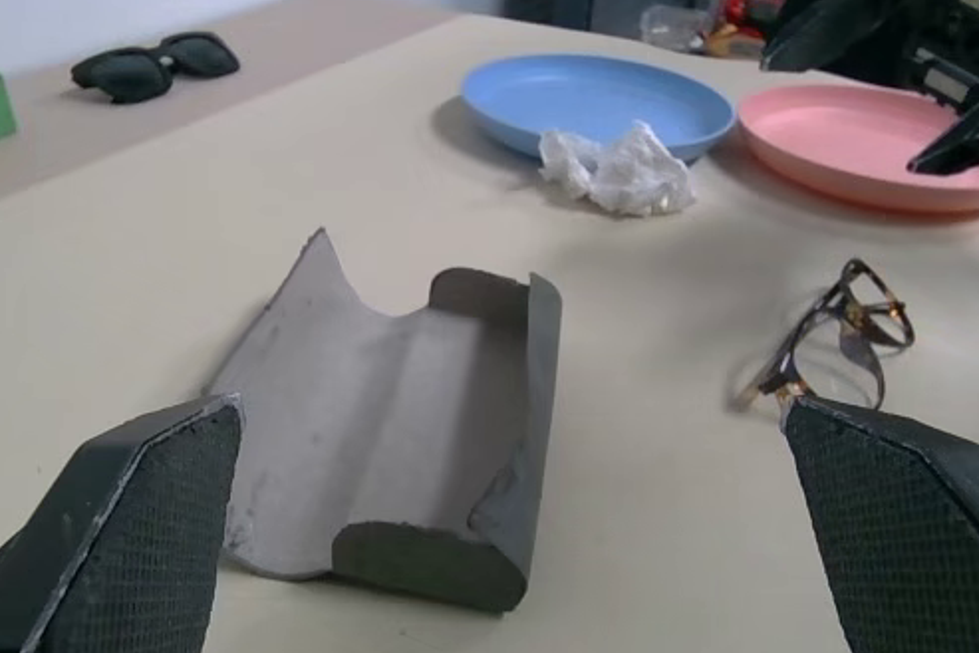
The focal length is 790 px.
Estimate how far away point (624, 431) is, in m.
0.29
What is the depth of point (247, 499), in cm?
25.1
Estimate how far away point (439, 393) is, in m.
0.31
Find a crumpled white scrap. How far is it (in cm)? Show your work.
Pixel: (616, 169)
Endpoints: (545, 179), (684, 165)
Span in pixels = √((684 - 545)² + (179 - 165)²) = 140 px
Real span ≈ 8.1 cm
Distance from the camera = focal length × real span / span in pixels = 790 × 8.1 / 140 = 45.7 cm
